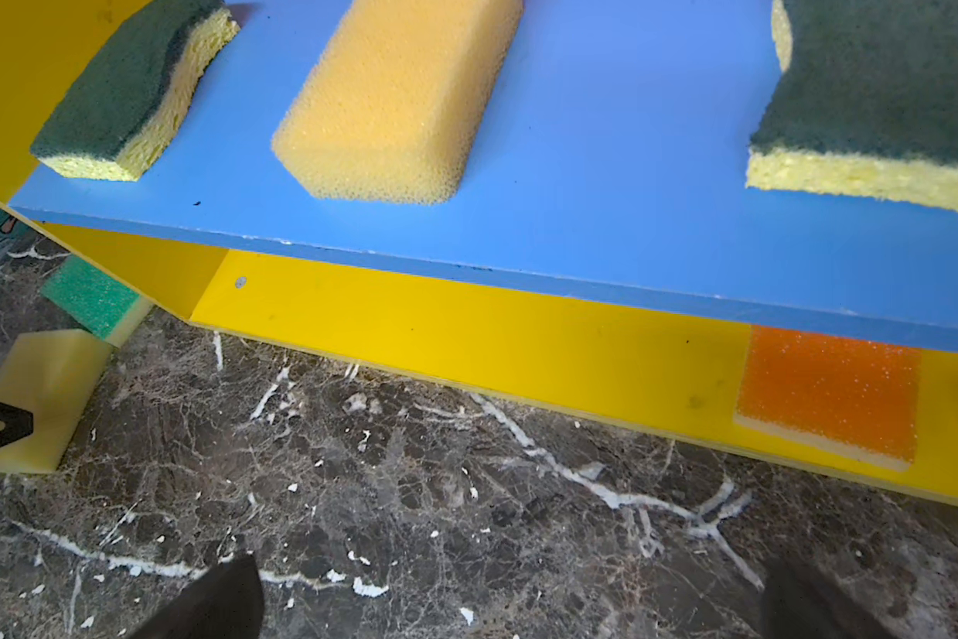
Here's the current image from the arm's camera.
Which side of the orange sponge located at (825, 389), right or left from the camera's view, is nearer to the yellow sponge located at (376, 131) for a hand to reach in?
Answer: Left.
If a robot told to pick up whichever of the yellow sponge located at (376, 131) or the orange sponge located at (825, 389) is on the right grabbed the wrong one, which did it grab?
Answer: The yellow sponge.
